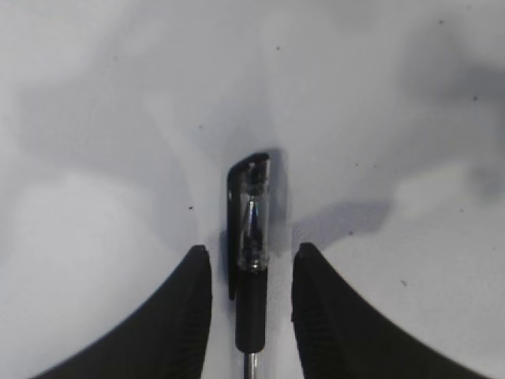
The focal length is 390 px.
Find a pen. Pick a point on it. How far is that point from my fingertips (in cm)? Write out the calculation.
Where the fingertips would meet: pixel (250, 255), depth ≈ 12.1 cm
Pen: pixel (249, 175), depth ≈ 11.6 cm
Forward = object depth − fingertip depth = 11.6 − 12.1 = -0.5 cm
Right of the fingertips ≈ 0.0 cm
Down from the fingertips ≈ -2.5 cm
Total distance = √(forward² + right² + down²) = √((-0.5)² + 0.0² + (-2.5)²) = 2.5 cm
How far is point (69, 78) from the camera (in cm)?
11.4
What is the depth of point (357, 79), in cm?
11.6
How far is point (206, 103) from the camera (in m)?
0.117
